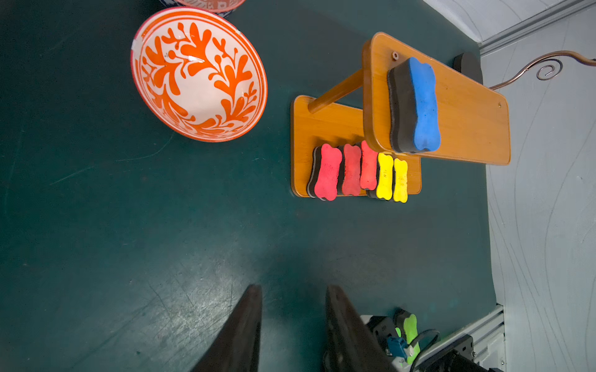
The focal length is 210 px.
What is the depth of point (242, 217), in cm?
25.4
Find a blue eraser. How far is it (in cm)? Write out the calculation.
Position in the image: (410, 78)
Edges: (408, 58), (416, 152)
Size in the image = sqrt((416 - 408)^2 + (152 - 58)^2) = 94 px
Actual size ≈ 7.0 cm
Distance from the camera = focal length * actual size / size in the image = 210 * 7.0 / 94 = 15.6 cm
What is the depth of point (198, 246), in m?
0.23
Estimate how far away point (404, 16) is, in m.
0.44
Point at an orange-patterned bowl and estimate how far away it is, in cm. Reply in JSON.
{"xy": [199, 76], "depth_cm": 22.5}
